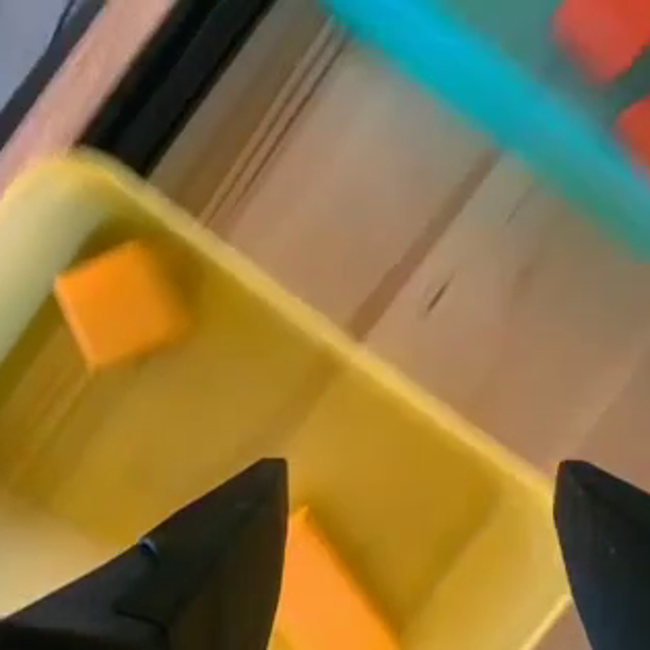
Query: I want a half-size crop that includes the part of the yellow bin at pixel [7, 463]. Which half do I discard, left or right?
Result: right
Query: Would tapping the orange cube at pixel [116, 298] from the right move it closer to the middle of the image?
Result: no
